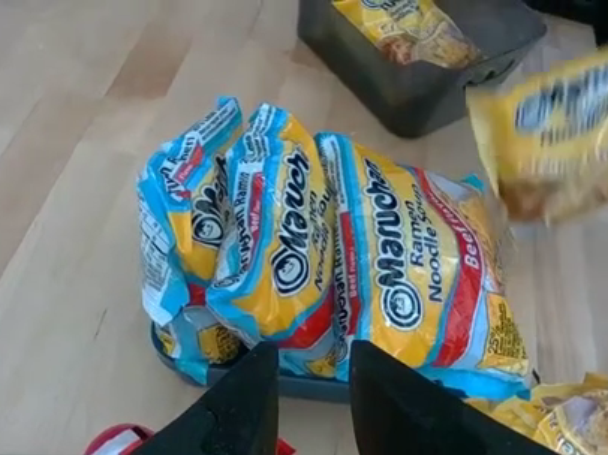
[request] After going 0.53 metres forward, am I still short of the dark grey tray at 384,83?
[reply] no
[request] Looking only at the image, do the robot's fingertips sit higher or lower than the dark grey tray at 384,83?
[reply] lower
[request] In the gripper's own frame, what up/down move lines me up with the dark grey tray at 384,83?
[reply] up by 0.069 metres
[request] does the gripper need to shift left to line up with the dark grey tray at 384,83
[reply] no
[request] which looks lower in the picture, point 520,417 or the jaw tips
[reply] point 520,417
